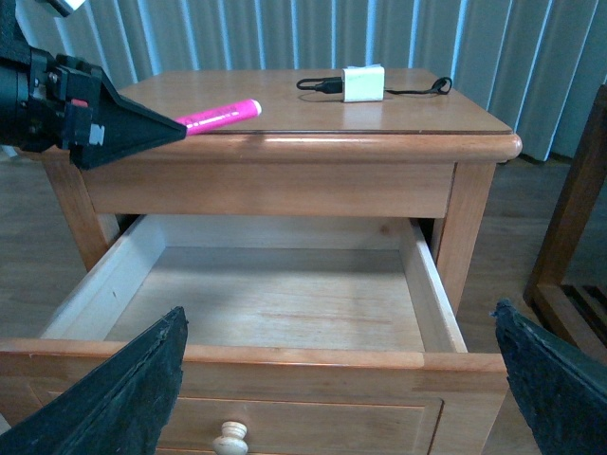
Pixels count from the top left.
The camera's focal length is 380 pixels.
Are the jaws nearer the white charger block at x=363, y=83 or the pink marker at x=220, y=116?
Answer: The pink marker.
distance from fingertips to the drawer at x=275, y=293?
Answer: Approximately 14.4 inches.
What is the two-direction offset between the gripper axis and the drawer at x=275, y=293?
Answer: 1.7 inches to the left, 8.8 inches down.
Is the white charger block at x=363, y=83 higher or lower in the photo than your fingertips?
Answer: Higher.
